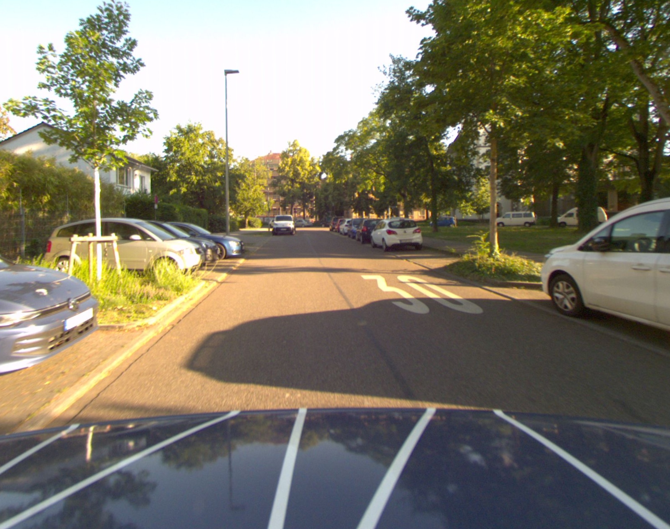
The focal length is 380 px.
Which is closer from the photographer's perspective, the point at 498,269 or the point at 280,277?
the point at 498,269

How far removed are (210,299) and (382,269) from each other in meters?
5.96

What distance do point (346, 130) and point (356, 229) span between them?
1758 centimetres

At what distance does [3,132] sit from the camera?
30.4 meters

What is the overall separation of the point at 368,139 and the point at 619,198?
1674 inches

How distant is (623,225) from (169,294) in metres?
7.17

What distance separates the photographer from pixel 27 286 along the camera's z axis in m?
4.18

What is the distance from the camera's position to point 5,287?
391 centimetres

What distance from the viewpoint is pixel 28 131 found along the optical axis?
76.9ft

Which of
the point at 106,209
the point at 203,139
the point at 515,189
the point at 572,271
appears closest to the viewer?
the point at 572,271

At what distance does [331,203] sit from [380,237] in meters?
50.6

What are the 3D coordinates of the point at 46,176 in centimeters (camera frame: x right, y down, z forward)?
(-994, -300, 1198)

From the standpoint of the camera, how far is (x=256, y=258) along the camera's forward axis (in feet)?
51.4

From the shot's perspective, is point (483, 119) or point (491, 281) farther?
point (491, 281)

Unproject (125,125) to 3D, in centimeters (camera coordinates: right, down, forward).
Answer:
(-384, -252, 636)

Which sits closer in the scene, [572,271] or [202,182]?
[572,271]

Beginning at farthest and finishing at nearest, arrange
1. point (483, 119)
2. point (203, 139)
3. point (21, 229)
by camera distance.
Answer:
point (203, 139) → point (21, 229) → point (483, 119)

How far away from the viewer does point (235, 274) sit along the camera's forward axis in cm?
1154

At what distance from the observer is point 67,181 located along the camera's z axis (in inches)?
502

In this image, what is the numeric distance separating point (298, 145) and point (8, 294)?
72225mm

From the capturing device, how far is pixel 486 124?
8508 mm

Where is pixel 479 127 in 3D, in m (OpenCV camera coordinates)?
(3.41, -3.28, 9.08)

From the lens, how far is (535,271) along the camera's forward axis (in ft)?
31.3
